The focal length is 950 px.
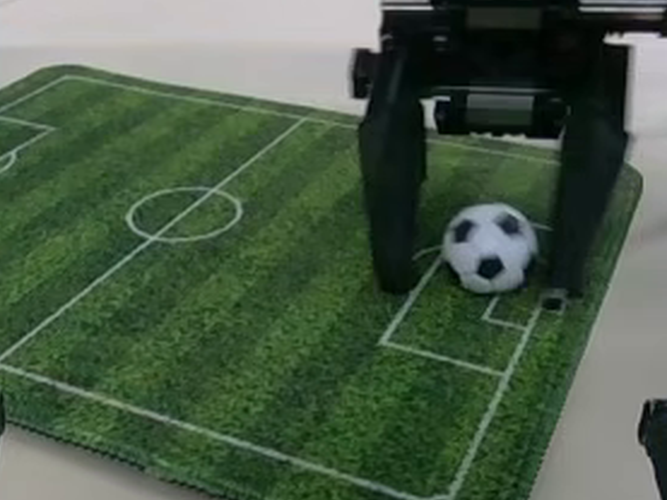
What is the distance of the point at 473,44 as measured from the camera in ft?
0.854

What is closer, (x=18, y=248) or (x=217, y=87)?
(x=18, y=248)

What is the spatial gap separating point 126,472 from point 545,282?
0.394ft

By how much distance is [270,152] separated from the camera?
0.318 metres

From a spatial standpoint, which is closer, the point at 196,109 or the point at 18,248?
the point at 18,248

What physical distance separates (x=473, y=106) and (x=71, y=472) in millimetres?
149

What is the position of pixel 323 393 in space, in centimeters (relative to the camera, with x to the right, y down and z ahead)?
(-0.2, 3.1, 20.1)

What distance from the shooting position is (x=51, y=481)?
177mm

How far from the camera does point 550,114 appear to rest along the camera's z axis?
26.3 centimetres

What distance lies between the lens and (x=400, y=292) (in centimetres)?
24.0

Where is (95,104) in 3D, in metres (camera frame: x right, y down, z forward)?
(-0.088, -0.053, 0.353)

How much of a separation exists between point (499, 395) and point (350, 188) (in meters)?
0.109

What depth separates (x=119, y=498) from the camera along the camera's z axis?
0.568ft

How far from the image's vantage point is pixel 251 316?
22.8 centimetres

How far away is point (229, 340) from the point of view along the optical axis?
218 mm

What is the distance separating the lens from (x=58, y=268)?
0.246 metres

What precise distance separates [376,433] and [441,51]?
0.116m

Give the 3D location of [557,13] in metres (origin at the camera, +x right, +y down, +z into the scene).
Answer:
(0.055, -0.058, 0.249)

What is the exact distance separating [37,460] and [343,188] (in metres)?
0.142

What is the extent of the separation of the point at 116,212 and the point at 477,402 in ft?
0.419
